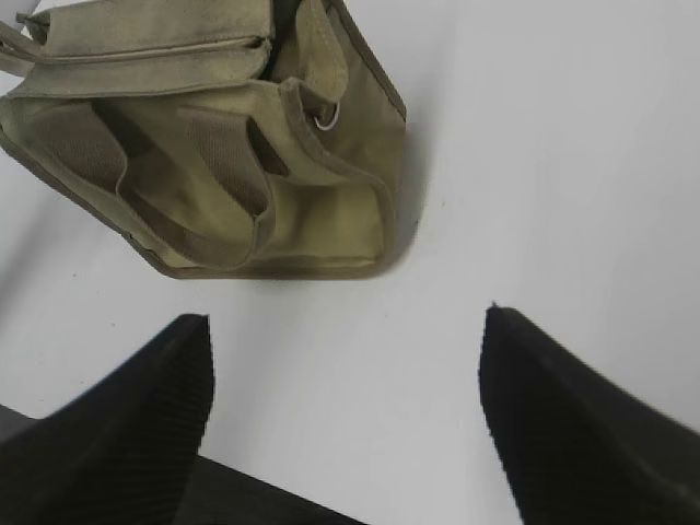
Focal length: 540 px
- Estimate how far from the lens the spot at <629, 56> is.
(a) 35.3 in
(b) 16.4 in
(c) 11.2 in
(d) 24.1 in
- b
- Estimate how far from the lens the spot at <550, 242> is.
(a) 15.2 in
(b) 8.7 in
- a
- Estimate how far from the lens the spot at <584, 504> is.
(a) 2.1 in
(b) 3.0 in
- b
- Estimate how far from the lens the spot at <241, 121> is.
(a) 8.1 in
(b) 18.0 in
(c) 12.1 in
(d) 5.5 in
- c
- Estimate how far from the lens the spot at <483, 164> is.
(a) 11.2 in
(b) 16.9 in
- b
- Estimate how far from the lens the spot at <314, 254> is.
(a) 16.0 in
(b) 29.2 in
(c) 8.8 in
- a
